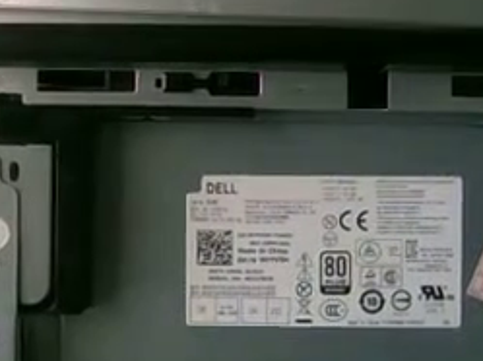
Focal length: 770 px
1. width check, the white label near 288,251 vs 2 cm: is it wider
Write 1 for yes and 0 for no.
1
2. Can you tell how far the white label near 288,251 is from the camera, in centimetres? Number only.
21.7
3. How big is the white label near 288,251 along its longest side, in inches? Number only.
3.0
